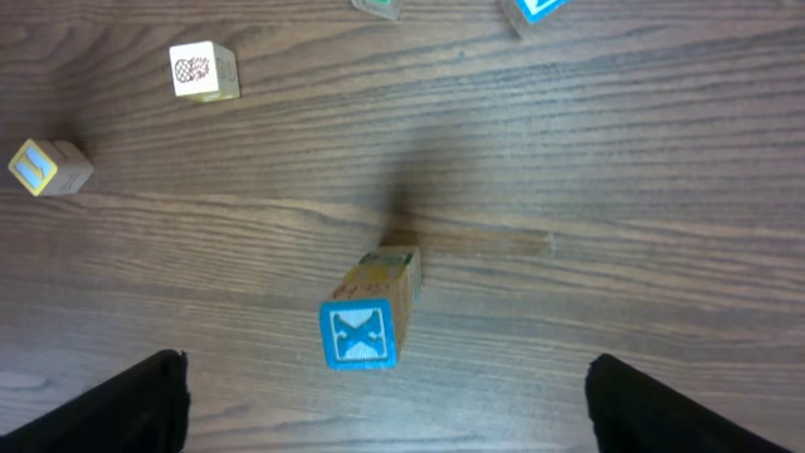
* **lateral correction for the tower at (369,315):** left
* **the tower at (369,315) approach-axis distance ahead of gripper:** 6.3 cm
